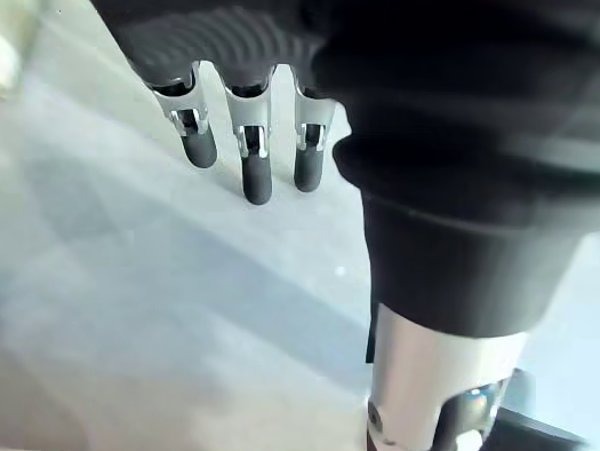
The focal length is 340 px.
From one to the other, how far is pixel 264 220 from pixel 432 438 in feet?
0.306

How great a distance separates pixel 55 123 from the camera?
0.446ft

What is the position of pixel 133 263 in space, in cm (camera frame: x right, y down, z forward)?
(-6.3, 1.4, 13.5)

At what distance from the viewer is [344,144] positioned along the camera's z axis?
0.206 ft

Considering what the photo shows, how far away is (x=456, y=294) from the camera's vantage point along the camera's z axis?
0.056m

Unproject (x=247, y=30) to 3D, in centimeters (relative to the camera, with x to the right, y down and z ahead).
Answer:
(-1.0, -3.7, 6.7)

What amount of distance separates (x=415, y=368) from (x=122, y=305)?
111 millimetres

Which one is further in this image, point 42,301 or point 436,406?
point 42,301

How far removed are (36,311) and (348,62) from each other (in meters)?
0.141

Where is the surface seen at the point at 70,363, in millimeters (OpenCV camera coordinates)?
(-83, 50, 131)

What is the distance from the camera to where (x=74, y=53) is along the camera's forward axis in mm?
139

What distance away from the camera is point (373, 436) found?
0.081 m

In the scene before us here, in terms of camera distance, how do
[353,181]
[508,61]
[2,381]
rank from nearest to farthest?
[508,61]
[353,181]
[2,381]

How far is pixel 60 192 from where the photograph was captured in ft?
0.443

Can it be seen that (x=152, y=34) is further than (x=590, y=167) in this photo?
Yes

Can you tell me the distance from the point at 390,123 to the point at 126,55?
70 mm

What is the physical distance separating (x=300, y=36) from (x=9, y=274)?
136 mm

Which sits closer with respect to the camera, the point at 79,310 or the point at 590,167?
the point at 590,167

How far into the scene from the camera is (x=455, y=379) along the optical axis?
6.3 centimetres

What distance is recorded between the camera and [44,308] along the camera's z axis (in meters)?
0.132

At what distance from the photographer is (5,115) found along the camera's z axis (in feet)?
0.440

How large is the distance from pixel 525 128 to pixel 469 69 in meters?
0.011

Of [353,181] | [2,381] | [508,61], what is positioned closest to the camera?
[508,61]
